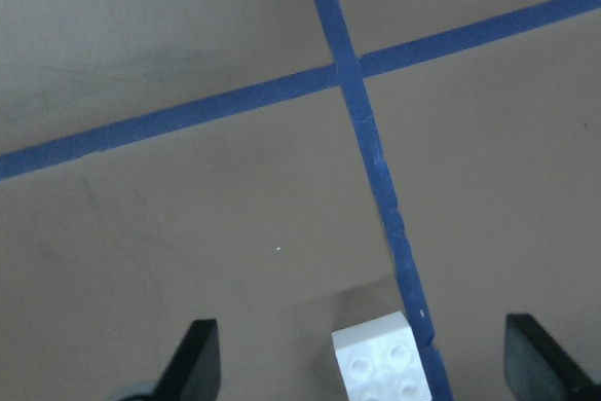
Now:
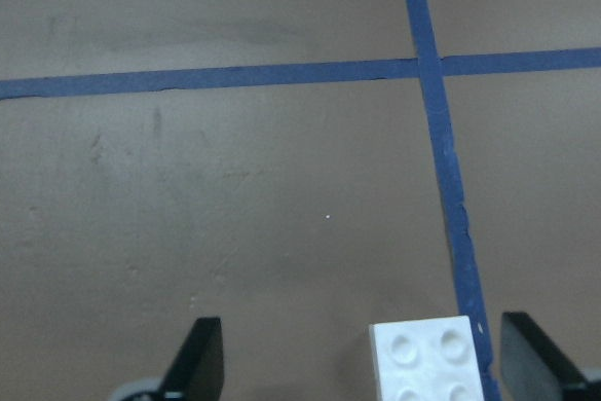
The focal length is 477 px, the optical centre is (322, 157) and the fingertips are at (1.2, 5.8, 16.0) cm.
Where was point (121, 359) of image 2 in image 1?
out of view
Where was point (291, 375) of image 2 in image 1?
[274, 386]
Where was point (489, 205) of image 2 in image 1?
[421, 205]
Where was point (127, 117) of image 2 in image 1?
[55, 192]
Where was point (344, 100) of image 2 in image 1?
[269, 126]
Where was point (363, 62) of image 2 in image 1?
[281, 79]
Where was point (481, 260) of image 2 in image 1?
[418, 256]
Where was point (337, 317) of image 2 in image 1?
[304, 331]
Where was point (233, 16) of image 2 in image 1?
[130, 53]
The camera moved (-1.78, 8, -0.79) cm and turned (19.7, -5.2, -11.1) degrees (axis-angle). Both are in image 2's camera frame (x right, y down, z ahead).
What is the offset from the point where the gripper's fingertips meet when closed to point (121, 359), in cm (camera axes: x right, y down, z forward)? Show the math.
Match in image 1: out of view, so can't triangulate
Depth ≈ 17.2 cm
Right of the camera = (x − centre x) × depth ÷ focal length = (121 − 322) × 17.2 ÷ 477 = -7.2 cm
Down from the camera = (y − centre y) × depth ÷ focal length = (359 − 157) × 17.2 ÷ 477 = 7.3 cm
From the fingertips = (right, down, depth) − fingertips = (-7.2, 7.3, 17.2) − (1.2, 5.8, 16.0) = (-8.4, 1.5, 1.2) cm
Between the fingers? no
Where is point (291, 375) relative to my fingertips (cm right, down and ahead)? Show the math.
Match in image 1: (274, 386)
Lens distortion: small
Corrected for the turn = (274, 386) rotated by (-19.7, 5.2, 11.1) degrees = (237, 619)
Disparity in y = 619 − 375 = 244 px
Pixels from centre = 619 − 157 = 462 px
Depth = (focal length × move down − pixels from centre × move ahead) ÷ disparity = (477 × 8 − 462 × (-0.79)) ÷ 244 = (3816 − (-364.98)) ÷ 244 = 4180.98 ÷ 244 = 17.1 cm
Right of the camera = (x − centre x) × depth ÷ focal length = (291 − 322) × 17.1 ÷ 477 = -1.1 cm
Down from the camera = (y − centre y) × depth ÷ focal length = (375 − 157) × 17.1 ÷ 477 = 7.8 cm
From the fingertips = (right, down, depth) − fingertips = (-1.1, 7.8, 17.1) − (1.2, 5.8, 16.0) = (-2.3, 2.0, 1.1) cm
Between the fingers? no
